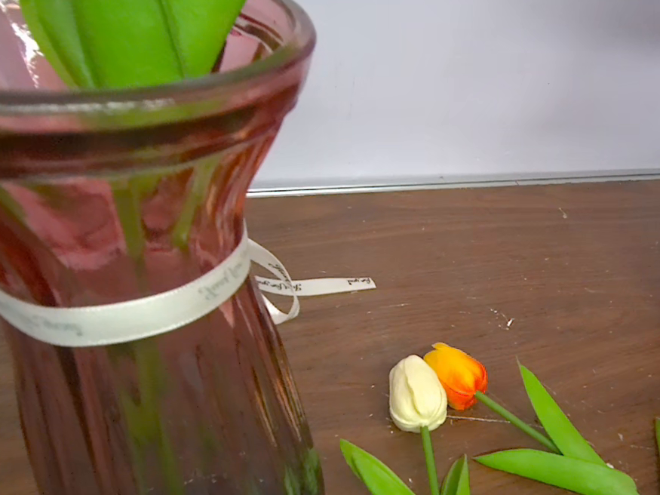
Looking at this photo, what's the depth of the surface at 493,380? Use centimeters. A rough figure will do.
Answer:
Depth: 33 centimeters.
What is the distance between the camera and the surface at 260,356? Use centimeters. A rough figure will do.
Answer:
It's about 16 centimeters away.
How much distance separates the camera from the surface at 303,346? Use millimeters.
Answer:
It's roughly 355 millimeters from the lens.
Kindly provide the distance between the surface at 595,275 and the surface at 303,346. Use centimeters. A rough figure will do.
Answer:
28 centimeters or so.
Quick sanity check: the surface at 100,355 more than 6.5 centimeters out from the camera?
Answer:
Yep.
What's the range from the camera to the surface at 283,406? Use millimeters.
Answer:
Maybe 172 millimeters.
